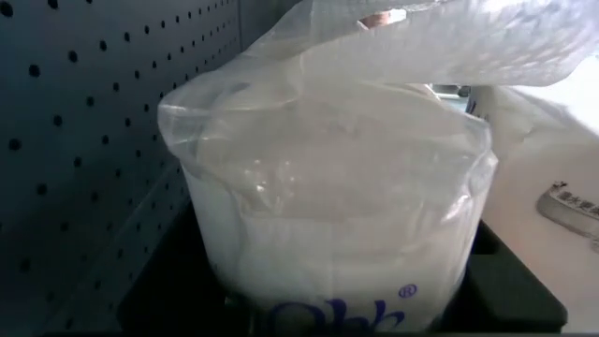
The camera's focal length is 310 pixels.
[request] What's the z-distance of point (572,187) from the camera?
[A] 6.0 cm
[B] 12.3 cm
[C] 2.9 cm
[reply] B
[request] Quick one: depth of point (533,140)?
[A] 13.9 cm
[B] 25.2 cm
[reply] A
[request] Say the depth of point (517,197).
[A] 38.4 cm
[B] 23.3 cm
[C] 14.1 cm
[D] 63.3 cm
[reply] C
[request] I'm wondering how far point (570,166) is from point (539,156).
[reply] 1.2 cm.
[request] Taking depth into account, what's the distance between point (578,269) and point (572,187)?
[A] 9.7 cm
[B] 5.7 cm
[C] 2.0 cm
[D] 3.4 cm
[reply] D
[request] What's the range from the camera to point (578,269)?
[A] 24.9 cm
[B] 12.5 cm
[reply] B
[request] What distance is point (570,166) from the camera at?
[A] 12.3 cm
[B] 6.1 cm
[C] 3.0 cm
[reply] A
